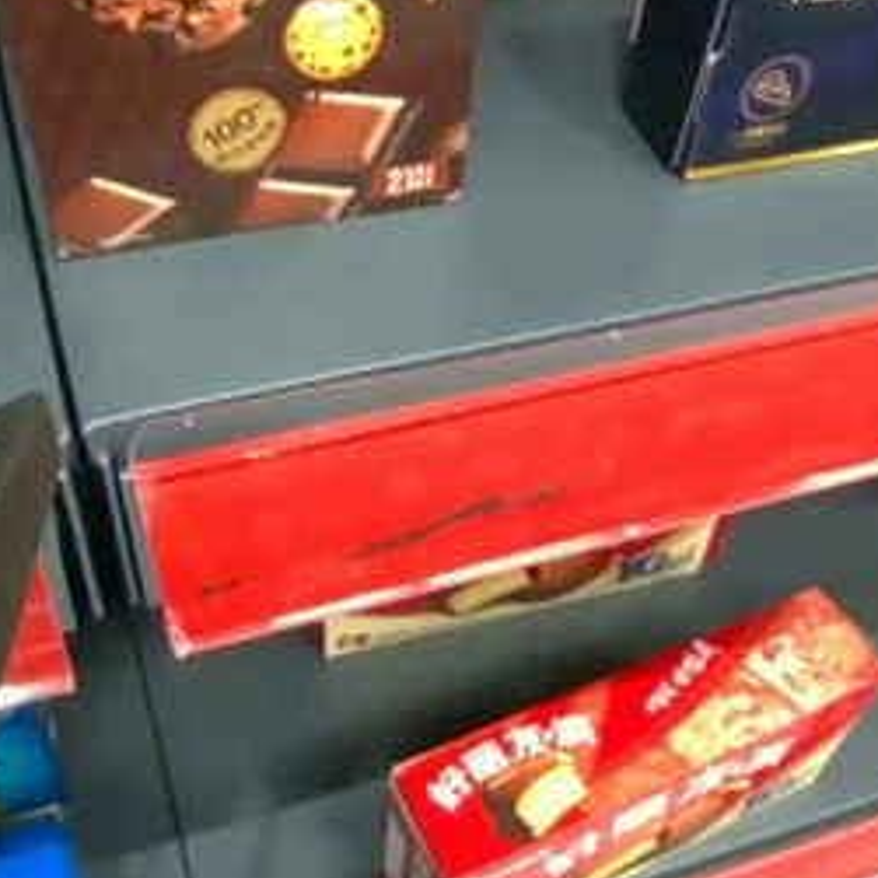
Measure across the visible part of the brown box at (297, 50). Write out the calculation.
Actual size: about 8.0 cm
Opposite edges: (8, 50), (473, 50)
Apparent size = 473 - 8 = 465 px
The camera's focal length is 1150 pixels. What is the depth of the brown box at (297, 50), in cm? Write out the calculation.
Depth = focal length * actual size / apparent size = 1150 * 8.0 / 465 = 19.8 cm
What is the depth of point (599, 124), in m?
0.251
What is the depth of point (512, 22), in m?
0.275
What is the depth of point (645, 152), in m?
0.246
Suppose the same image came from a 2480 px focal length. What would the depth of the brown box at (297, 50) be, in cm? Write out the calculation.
Depth = focal length * actual size / apparent size = 2480 * 8.0 / 465 = 42.7 cm
